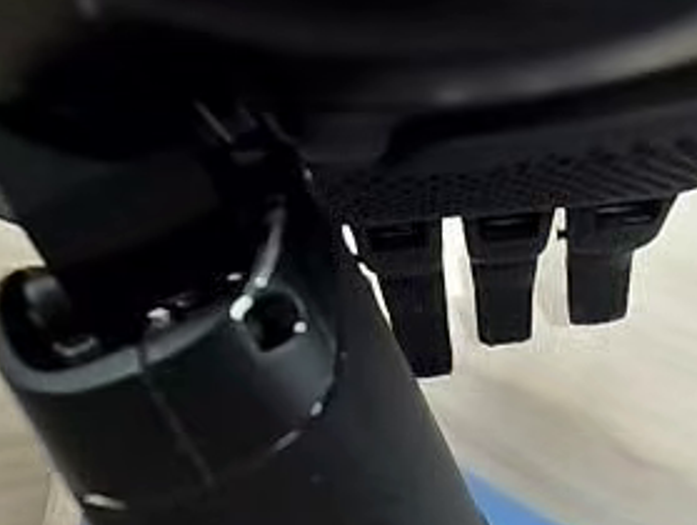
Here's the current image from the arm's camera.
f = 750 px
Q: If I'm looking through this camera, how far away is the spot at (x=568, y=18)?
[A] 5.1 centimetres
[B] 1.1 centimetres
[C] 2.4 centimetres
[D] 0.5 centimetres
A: A
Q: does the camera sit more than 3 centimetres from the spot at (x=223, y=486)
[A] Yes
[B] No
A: A
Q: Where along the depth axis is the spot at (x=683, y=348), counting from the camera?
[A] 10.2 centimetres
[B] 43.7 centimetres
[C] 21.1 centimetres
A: C
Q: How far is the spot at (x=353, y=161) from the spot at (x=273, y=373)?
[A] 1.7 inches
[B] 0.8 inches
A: B
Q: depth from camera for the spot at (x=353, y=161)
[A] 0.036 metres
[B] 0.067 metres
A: B
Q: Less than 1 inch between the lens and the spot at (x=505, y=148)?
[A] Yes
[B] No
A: B
